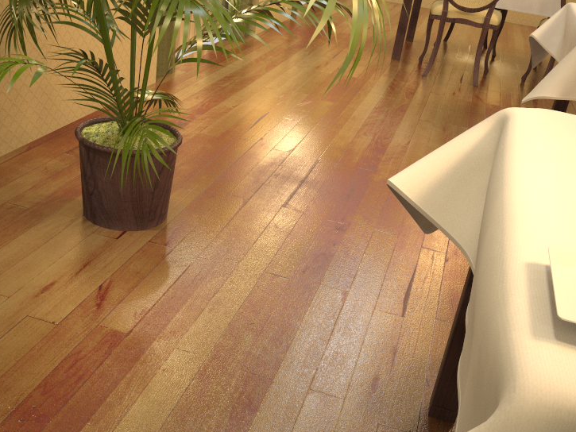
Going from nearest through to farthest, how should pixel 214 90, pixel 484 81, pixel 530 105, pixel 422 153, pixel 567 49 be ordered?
pixel 567 49
pixel 422 153
pixel 214 90
pixel 530 105
pixel 484 81

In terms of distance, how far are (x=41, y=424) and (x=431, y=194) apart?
942 mm

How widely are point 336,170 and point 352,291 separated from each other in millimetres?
1034

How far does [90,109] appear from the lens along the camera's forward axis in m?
3.33

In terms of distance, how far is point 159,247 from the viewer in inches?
88.6

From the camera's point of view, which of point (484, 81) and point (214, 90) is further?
point (484, 81)

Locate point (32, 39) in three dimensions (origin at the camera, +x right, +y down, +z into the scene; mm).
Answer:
(-936, -649, 2557)

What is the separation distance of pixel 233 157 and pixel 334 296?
1.14m

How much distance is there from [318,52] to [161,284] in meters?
3.67

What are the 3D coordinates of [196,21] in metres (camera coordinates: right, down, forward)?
(-0.22, -0.46, 1.68)

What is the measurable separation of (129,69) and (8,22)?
1141mm

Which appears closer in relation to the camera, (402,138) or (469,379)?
(469,379)

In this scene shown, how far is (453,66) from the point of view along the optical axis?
557 cm

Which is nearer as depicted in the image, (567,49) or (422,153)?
(567,49)

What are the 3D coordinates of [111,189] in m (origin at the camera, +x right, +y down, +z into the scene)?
(-0.57, -0.09, 2.24)

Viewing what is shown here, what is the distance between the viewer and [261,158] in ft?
10.2

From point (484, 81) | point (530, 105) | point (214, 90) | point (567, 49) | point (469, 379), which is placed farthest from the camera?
point (484, 81)

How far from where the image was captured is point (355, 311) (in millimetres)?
2074

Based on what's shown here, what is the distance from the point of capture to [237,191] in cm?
275

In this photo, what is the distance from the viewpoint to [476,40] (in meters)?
6.88

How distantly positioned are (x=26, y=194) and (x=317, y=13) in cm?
516

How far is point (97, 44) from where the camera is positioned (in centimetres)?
326

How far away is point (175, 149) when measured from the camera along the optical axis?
2317 mm
